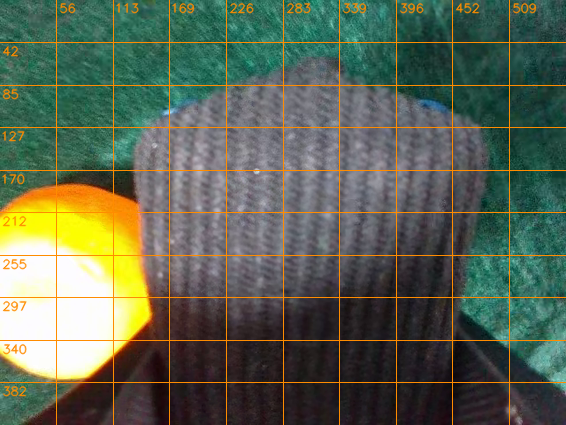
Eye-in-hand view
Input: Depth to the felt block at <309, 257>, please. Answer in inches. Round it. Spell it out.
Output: three inches
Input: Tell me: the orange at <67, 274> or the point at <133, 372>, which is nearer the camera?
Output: the point at <133, 372>
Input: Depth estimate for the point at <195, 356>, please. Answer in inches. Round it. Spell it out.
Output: four inches
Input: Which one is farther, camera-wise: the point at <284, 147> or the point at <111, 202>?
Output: the point at <111, 202>
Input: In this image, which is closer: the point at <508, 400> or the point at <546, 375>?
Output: the point at <508, 400>
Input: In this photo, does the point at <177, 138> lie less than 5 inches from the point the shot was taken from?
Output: yes
